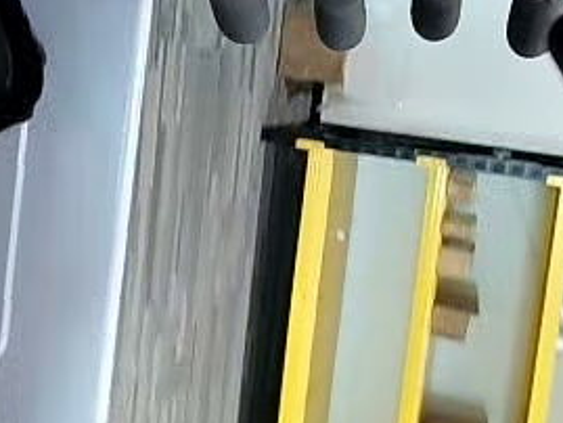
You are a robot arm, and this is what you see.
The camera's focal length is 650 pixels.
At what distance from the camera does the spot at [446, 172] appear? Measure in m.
The spot at [446, 172] appears at a camera distance of 1.403 meters.
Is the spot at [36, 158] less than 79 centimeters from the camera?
yes
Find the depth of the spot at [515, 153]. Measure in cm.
The camera is separated from the spot at [515, 153] by 139.6 centimeters.
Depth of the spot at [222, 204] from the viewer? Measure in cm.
The spot at [222, 204] has a depth from the camera of 130.9 centimeters.
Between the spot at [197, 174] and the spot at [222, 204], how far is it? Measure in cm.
The vector from the spot at [222, 204] to the spot at [197, 174] has a length of 11.1 centimeters.
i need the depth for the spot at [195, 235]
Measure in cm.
Relative to the camera, the spot at [195, 235] sits at a depth of 124.8 centimeters.
